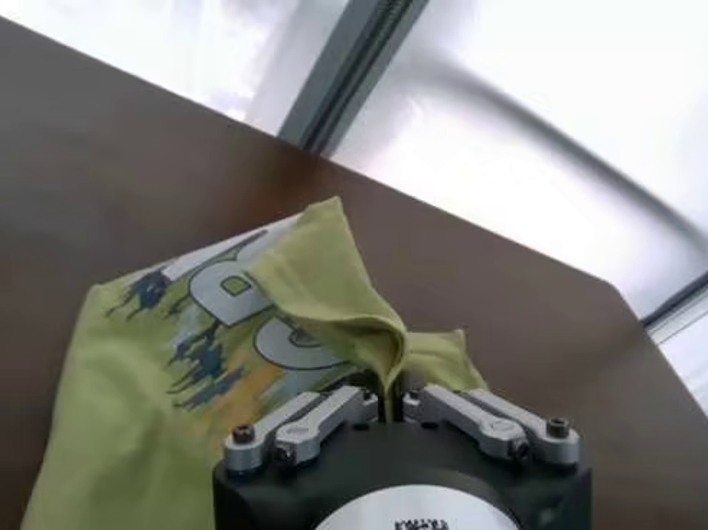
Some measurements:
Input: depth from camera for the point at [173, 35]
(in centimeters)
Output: 63.9
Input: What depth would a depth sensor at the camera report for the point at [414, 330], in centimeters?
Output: 46.9
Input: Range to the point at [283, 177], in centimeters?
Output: 52.2
